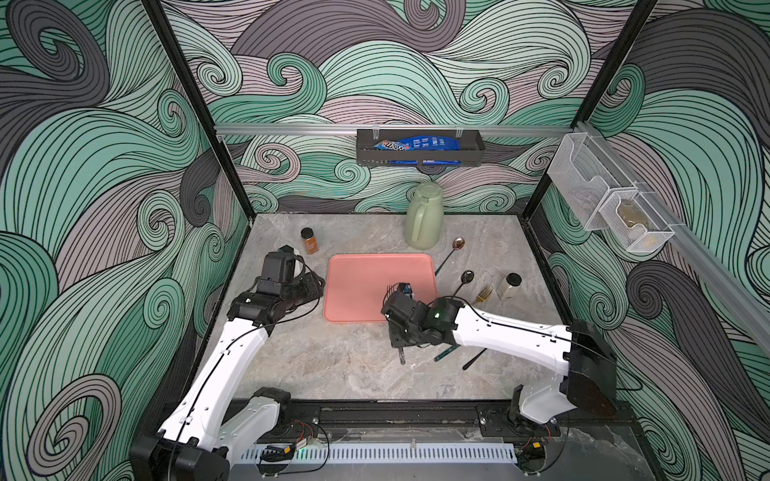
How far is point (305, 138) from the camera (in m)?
1.022
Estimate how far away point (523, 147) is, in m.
1.045
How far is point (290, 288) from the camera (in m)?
0.631
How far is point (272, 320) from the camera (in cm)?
52.5
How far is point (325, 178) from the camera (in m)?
1.156
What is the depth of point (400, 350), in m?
0.769
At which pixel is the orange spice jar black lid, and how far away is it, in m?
(307, 233), 1.040 m
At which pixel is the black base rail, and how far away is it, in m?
(395, 416), 0.766 m
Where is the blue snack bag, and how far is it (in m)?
(417, 142), 0.943 m
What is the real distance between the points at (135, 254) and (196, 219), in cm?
25.0
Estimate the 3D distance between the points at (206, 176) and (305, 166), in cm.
33.2
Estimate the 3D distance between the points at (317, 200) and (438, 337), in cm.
85.2
